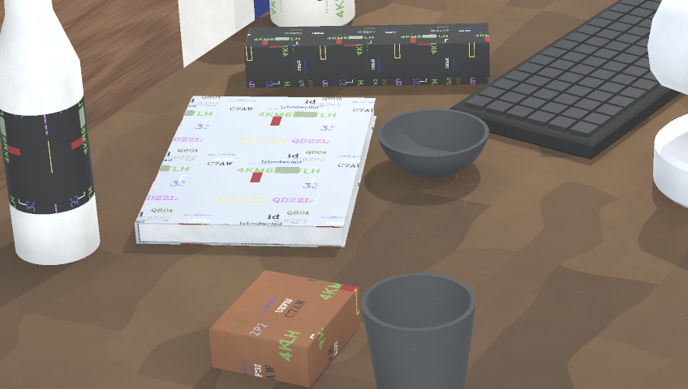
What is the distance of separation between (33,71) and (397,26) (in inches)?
16.54

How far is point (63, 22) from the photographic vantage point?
2.069 m

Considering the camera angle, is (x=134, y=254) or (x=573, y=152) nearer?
(x=134, y=254)

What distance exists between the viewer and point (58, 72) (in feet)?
4.245

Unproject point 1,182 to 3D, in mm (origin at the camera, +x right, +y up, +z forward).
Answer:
(-358, 12, 2024)

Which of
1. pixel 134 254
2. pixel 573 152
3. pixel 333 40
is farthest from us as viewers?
pixel 333 40

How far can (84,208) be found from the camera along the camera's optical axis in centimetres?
134.6

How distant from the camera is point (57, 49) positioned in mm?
1294

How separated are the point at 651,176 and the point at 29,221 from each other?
457 millimetres

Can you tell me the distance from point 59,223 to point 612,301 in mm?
382

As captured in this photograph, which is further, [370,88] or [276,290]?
[370,88]

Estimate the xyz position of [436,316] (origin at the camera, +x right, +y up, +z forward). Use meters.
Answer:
(0.056, -0.073, 1.159)

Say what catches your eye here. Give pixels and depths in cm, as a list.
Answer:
- box (367,55): 159.0 cm
- book (260,173): 142.9 cm

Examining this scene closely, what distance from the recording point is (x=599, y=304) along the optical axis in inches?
50.10

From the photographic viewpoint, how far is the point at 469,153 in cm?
142.3

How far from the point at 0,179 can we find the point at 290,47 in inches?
21.42

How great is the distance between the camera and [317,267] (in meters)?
1.332

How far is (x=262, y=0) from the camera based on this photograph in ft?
13.847
